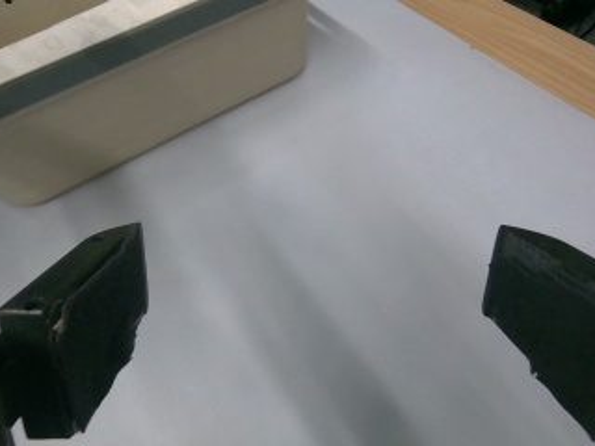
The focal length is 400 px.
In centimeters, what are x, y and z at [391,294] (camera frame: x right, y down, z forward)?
(4.9, 3.8, 21.6)

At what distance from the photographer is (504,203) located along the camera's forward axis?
0.798ft

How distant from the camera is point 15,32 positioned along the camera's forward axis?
1.056 ft

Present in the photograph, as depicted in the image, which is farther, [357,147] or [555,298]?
[357,147]

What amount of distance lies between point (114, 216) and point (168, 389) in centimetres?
11.6

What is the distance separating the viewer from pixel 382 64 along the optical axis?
0.316 m

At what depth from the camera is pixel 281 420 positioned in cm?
18.6

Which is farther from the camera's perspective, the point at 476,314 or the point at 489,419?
the point at 476,314

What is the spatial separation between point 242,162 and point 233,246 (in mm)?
64

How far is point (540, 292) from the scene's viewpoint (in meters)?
0.080

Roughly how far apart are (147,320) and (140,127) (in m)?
0.124

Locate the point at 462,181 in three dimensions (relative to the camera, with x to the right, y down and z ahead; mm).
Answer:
(100, -26, 253)

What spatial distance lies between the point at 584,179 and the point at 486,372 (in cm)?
13.8

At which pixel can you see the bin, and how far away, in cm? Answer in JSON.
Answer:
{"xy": [95, 62], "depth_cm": 20.4}

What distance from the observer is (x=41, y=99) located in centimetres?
20.1

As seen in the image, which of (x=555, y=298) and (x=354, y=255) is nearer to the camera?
(x=555, y=298)

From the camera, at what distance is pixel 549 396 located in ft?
0.615

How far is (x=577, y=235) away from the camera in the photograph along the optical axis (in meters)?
0.230
